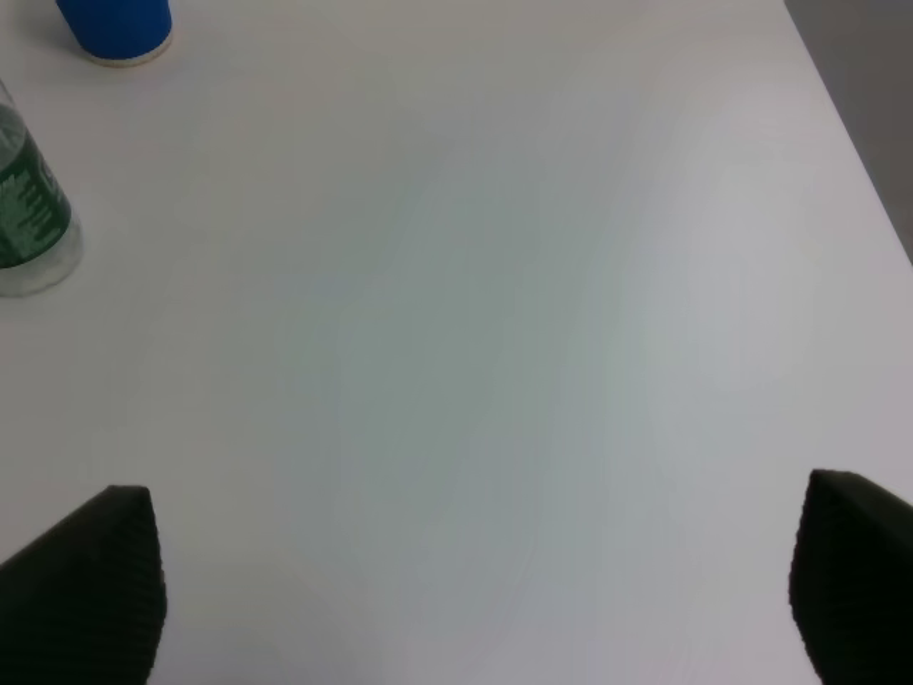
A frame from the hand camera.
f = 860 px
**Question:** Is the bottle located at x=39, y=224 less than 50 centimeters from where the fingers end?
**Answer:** Yep

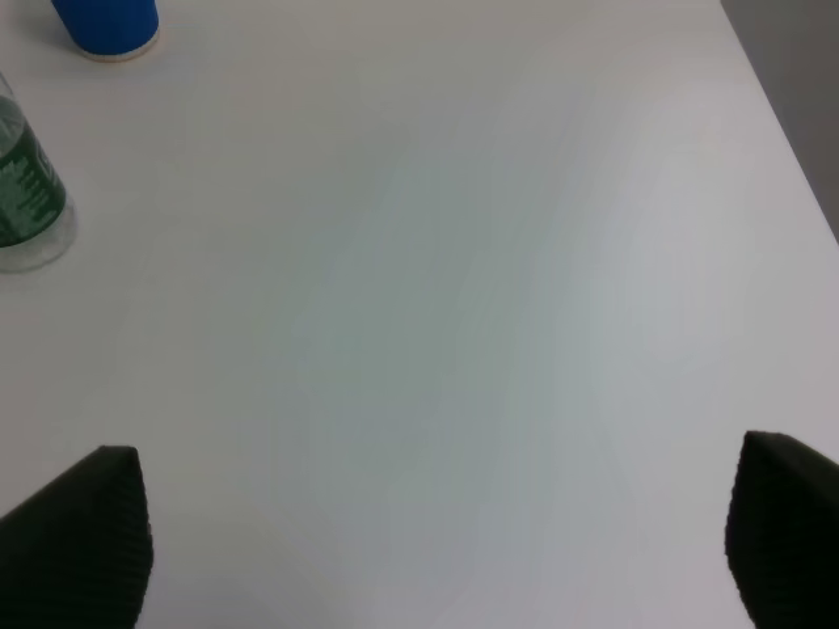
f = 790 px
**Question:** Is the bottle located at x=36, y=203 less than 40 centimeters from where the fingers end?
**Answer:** Yep

